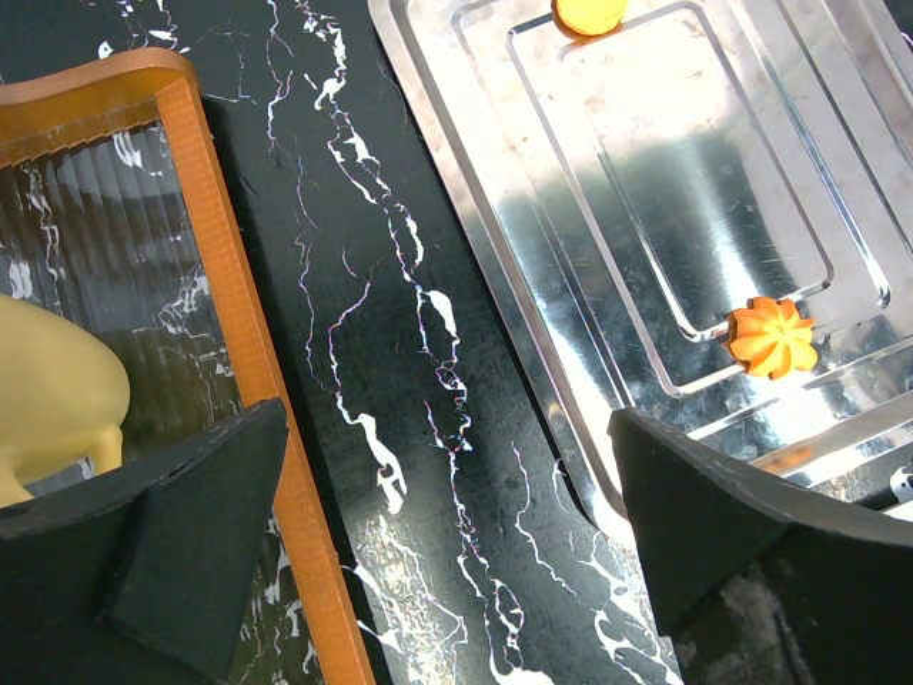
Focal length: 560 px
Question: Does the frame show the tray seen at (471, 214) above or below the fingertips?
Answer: The tray seen at (471, 214) appears above the fingertips in the frame.

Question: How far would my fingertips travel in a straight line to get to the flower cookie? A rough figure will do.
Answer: 20 centimeters, roughly.

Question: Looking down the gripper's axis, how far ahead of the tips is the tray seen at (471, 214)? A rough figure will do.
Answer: 16 centimeters along the approach axis.

